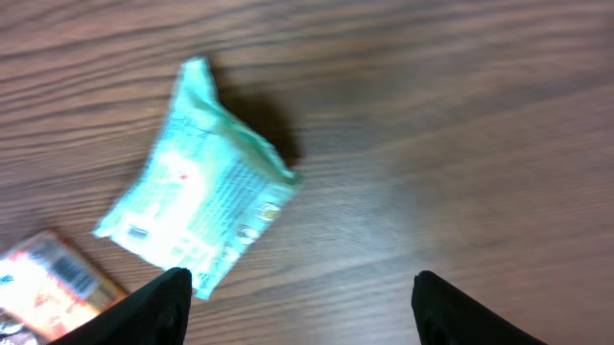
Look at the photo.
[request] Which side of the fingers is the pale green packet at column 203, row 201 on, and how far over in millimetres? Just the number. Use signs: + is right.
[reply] -51
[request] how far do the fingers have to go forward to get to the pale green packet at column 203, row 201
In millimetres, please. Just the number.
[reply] 63
